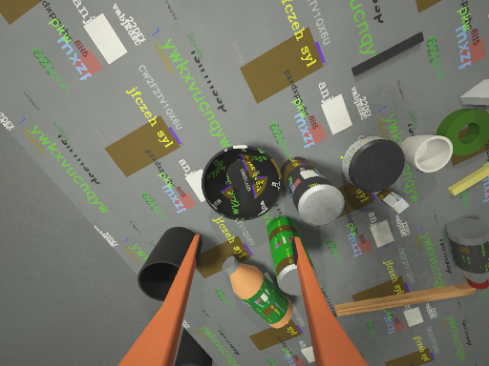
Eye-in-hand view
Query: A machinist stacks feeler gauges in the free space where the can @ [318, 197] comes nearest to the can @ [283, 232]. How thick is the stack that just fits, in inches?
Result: 2.2
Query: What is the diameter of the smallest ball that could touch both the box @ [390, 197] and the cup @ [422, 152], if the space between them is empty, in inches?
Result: 1.9
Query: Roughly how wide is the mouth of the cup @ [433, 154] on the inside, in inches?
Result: 1.8
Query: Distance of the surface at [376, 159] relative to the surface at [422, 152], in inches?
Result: 3.7
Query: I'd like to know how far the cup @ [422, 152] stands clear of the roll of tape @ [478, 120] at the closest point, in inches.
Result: 0.5
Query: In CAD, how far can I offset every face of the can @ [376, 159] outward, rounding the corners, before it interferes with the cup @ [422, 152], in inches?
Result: 0.2
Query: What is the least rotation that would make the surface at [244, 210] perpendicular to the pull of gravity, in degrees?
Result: 60
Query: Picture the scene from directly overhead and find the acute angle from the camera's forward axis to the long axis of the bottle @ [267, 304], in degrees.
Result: 36
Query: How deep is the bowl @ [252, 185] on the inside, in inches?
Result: 1.8
